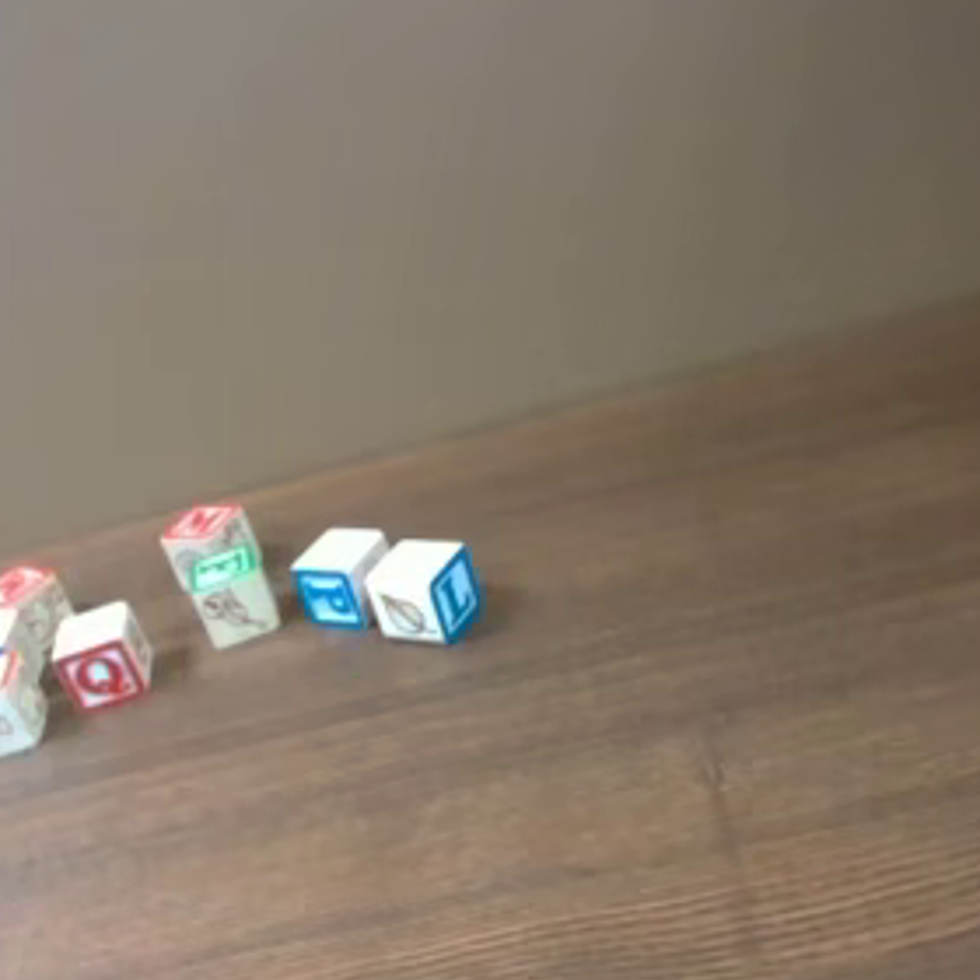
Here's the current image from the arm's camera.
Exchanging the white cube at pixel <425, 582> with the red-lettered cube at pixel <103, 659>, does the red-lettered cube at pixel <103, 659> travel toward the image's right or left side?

Right.

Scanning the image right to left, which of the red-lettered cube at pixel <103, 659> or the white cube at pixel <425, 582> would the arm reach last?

The red-lettered cube.

